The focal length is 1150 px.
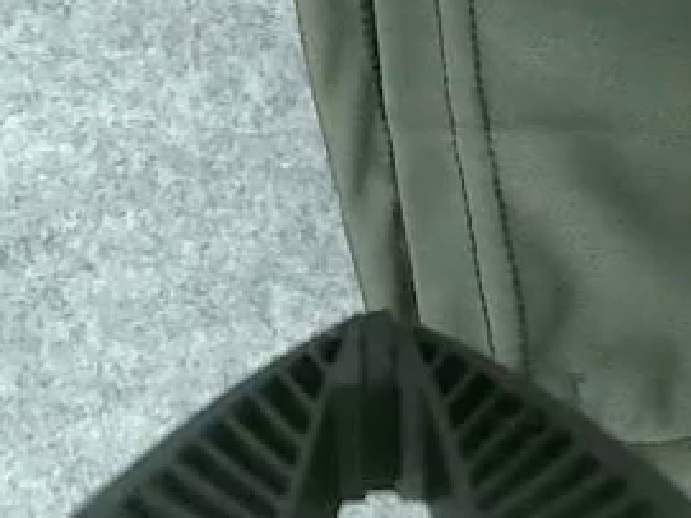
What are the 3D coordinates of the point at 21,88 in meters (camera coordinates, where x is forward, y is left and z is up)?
(0.229, 0.063, 0.033)

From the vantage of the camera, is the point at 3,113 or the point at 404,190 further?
the point at 3,113

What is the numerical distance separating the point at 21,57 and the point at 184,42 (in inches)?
1.27

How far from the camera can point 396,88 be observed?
20.7 cm

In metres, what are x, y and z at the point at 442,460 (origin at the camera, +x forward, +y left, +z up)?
(0.107, -0.009, -0.018)

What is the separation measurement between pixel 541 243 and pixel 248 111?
0.063 metres

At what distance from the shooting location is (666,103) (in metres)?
0.205

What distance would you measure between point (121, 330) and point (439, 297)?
2.65 inches

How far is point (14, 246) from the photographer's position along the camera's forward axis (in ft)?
0.775

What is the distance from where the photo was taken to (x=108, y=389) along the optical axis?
24.0 centimetres

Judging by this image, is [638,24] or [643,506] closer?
[643,506]

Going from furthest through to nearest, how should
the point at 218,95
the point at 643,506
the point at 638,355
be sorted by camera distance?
the point at 218,95 → the point at 638,355 → the point at 643,506

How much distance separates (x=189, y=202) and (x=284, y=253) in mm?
21

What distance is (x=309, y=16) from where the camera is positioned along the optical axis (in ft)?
0.684

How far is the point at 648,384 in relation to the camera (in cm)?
20.0

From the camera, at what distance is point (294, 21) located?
0.218m

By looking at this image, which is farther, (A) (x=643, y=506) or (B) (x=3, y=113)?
(B) (x=3, y=113)

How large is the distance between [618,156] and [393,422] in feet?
0.336

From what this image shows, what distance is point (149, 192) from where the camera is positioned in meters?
0.230

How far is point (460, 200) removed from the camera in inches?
8.21

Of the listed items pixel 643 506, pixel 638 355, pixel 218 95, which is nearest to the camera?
pixel 643 506

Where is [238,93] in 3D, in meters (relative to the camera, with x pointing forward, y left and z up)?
(0.223, 0.021, 0.032)

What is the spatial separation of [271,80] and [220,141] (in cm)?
1.6
